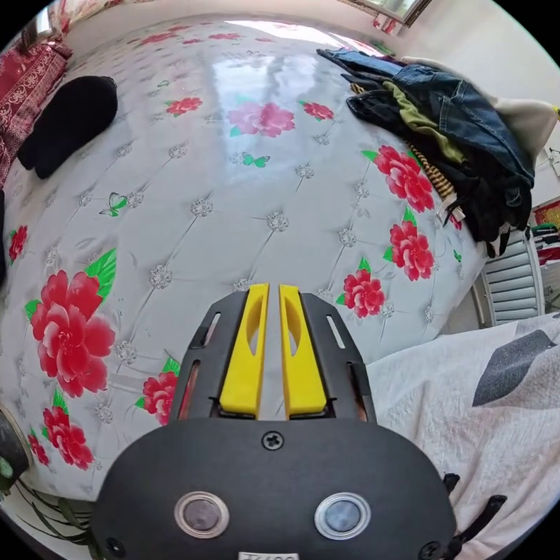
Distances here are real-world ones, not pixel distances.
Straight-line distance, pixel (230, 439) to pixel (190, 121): 0.476 meters.
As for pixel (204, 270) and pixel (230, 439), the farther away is pixel (204, 270).
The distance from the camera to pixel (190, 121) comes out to 0.301 meters.
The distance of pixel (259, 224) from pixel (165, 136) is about 0.268 meters.
